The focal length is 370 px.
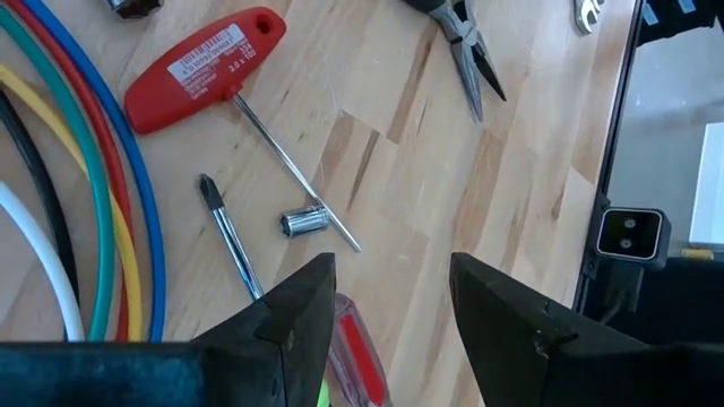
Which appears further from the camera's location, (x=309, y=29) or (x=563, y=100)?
(x=563, y=100)

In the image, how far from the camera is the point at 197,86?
5.63 inches

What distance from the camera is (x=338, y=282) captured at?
0.196 metres

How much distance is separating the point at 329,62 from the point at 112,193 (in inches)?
4.62

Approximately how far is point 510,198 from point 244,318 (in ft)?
0.818

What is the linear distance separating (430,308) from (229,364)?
207 mm

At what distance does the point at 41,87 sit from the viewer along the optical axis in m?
0.128

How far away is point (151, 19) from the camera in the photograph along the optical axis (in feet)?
0.479

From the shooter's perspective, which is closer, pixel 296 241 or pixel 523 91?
pixel 296 241

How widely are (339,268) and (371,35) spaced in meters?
0.131

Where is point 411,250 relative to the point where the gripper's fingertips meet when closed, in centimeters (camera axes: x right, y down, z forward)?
(1.8, 0.8, 11.3)

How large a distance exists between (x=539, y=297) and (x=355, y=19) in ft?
0.582

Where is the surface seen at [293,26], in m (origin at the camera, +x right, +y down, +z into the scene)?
(-0.035, -0.089, 0.179)

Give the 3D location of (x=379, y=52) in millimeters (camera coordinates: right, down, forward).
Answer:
(9, -88, 208)

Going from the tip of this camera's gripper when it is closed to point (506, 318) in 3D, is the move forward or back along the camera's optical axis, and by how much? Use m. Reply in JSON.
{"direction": "back", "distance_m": 0.037}

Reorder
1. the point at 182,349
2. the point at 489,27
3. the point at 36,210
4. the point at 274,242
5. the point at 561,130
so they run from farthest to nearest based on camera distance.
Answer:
the point at 561,130, the point at 489,27, the point at 274,242, the point at 36,210, the point at 182,349

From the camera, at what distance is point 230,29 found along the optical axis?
14.9 centimetres

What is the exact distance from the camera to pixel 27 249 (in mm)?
126

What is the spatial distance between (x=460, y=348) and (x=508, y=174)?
130 millimetres

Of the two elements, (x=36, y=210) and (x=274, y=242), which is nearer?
(x=36, y=210)

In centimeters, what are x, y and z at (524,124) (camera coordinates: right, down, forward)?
(12.5, -6.4, 28.4)

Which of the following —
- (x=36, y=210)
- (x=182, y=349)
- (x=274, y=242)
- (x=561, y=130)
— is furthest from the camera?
(x=561, y=130)

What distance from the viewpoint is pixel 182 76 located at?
140mm

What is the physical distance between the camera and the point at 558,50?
30.9 cm

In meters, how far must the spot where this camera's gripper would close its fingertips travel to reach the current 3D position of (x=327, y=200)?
0.090

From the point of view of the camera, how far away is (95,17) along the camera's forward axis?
0.447 ft

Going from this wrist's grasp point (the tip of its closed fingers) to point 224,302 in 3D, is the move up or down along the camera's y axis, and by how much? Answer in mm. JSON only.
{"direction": "down", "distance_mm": 24}
